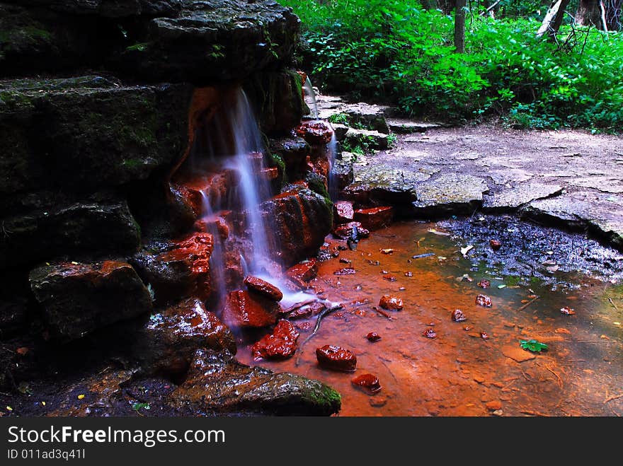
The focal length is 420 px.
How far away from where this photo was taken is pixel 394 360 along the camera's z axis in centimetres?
290

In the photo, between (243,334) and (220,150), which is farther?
(220,150)

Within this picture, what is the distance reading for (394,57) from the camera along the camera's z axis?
32.7ft

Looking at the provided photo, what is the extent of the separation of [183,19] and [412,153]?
5154 mm

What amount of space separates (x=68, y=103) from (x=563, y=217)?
4.77 meters

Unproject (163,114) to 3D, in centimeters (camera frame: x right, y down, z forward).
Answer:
(-100, -80, 282)

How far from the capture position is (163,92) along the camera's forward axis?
279cm

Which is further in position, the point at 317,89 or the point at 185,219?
the point at 317,89

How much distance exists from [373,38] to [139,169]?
8.74 m

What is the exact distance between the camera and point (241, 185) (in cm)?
387

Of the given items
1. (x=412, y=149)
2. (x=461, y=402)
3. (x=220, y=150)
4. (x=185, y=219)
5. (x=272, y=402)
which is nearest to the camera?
(x=272, y=402)

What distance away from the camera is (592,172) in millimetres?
5977

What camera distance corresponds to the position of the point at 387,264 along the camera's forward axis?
429cm

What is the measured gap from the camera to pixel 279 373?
2.28 metres

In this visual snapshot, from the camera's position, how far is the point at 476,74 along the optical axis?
9461 millimetres

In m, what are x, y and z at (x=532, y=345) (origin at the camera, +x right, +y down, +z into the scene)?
(1.59, 0.81, 3.01)

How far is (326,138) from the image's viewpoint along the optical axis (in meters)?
5.24

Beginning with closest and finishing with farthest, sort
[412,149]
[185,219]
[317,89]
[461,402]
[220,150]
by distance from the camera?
[461,402], [185,219], [220,150], [412,149], [317,89]

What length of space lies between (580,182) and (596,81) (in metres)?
5.15

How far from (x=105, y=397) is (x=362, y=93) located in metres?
9.17

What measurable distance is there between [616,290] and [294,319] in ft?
9.26

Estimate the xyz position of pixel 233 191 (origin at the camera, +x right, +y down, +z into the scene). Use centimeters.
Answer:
(-71, -37, 381)
